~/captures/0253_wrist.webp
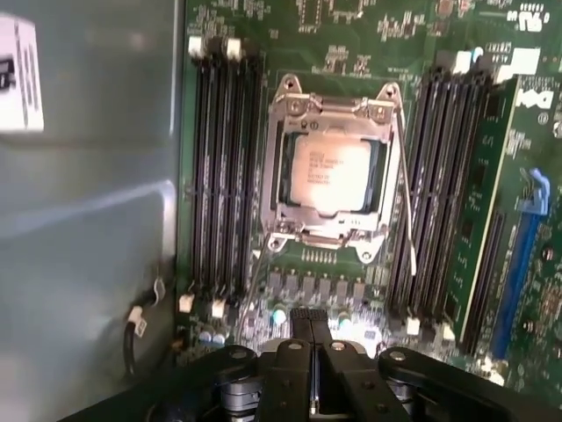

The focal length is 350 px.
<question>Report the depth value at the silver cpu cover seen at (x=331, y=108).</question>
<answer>That's 19 cm.</answer>
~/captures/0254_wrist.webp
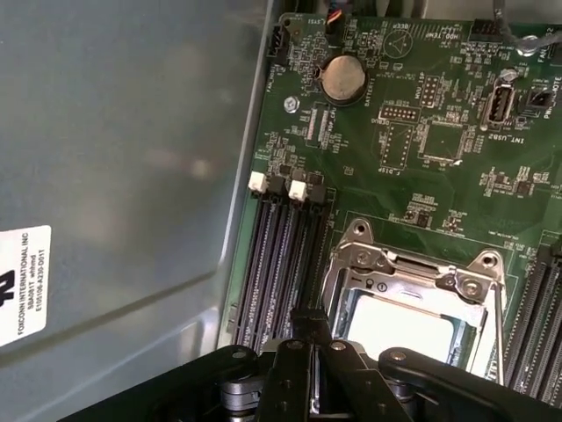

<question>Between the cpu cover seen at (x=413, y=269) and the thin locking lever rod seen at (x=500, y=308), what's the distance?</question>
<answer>approx 4 cm</answer>
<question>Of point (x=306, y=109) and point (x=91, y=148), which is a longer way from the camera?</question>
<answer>It would be point (x=306, y=109).</answer>
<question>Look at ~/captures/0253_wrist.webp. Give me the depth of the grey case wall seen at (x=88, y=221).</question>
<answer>14 cm or so.</answer>
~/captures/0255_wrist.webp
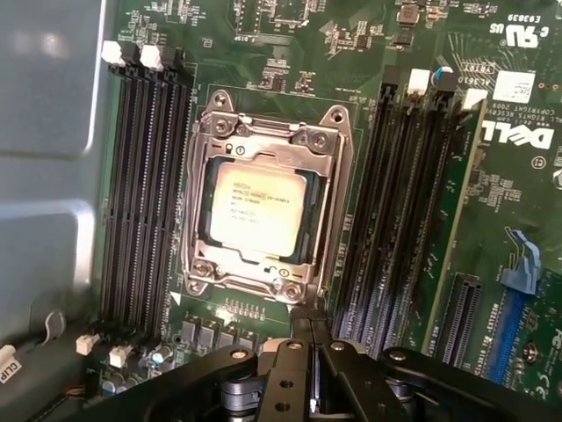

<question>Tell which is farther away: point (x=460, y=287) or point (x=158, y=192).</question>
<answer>The farther one is point (x=158, y=192).</answer>
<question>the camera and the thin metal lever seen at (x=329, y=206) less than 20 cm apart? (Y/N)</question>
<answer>Y</answer>
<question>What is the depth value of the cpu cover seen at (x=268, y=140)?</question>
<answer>The camera is 15 cm from the cpu cover seen at (x=268, y=140).</answer>
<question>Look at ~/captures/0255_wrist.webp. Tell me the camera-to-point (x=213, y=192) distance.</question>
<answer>Its depth is about 16 cm.</answer>
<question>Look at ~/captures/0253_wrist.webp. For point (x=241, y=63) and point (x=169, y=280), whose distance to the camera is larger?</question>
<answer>Farther: point (x=169, y=280)</answer>
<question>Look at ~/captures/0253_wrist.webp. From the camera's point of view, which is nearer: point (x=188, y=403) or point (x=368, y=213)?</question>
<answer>I'd say point (x=188, y=403).</answer>
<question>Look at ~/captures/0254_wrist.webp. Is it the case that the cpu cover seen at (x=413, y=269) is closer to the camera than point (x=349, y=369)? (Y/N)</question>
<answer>N</answer>
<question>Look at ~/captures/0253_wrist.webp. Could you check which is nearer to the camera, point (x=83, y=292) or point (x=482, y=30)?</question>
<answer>Point (x=83, y=292), by the look of it.</answer>
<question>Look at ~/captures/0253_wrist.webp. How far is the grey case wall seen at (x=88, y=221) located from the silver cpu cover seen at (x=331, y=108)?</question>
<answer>roughly 13 cm</answer>
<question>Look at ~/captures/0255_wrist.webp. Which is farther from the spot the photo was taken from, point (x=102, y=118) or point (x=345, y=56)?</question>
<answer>I think point (x=102, y=118).</answer>
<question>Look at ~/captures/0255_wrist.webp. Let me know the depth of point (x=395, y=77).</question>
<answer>I'd say 13 cm.</answer>
